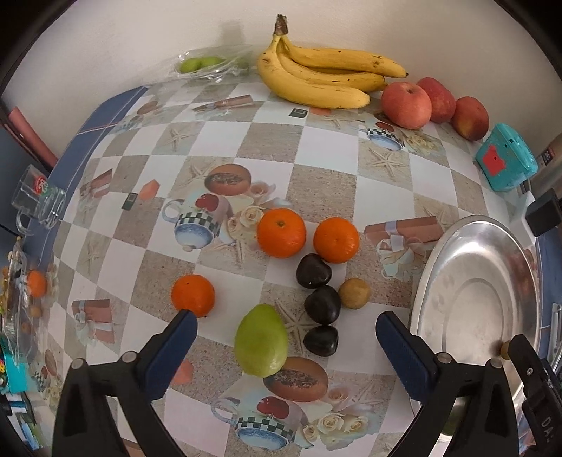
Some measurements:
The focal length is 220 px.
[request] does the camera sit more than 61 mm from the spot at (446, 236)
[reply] yep
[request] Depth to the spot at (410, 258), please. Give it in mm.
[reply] 178 mm
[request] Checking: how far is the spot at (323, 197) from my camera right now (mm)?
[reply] 201 mm
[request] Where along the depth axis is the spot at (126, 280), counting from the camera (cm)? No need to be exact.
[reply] 18 cm
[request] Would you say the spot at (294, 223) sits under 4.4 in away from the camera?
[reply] nope
